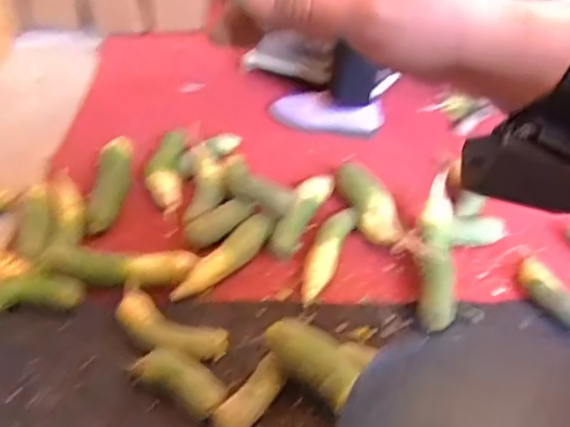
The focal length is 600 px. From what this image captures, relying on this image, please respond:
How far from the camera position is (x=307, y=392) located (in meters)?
0.777

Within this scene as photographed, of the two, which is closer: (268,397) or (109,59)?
(268,397)

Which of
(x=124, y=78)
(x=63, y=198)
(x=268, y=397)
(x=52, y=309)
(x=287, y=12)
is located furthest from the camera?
(x=124, y=78)

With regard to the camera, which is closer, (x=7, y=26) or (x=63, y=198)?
(x=63, y=198)

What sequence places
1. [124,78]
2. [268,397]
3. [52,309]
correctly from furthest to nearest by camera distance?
[124,78] > [52,309] > [268,397]

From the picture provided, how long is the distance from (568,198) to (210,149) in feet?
3.046

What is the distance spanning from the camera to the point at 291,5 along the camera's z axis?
0.263 metres

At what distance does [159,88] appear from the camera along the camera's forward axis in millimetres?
1606

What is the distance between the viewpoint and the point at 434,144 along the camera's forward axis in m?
1.240

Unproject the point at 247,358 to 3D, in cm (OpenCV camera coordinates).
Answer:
(-5.4, 20.6, 85.1)

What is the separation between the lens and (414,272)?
94.5cm

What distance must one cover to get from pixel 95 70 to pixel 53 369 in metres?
1.070

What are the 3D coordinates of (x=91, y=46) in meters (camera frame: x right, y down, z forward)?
(-0.544, -0.469, 1.684)

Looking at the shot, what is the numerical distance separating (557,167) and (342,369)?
1.748 ft

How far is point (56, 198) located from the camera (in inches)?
43.47

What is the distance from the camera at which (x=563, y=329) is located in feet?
2.853

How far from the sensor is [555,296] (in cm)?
89.6

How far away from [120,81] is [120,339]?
3.172ft

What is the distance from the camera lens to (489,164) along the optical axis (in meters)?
0.303

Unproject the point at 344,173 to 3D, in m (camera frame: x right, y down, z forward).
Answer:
(0.106, -0.072, 1.068)

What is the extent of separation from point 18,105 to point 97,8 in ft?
1.322

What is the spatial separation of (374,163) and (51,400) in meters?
0.852
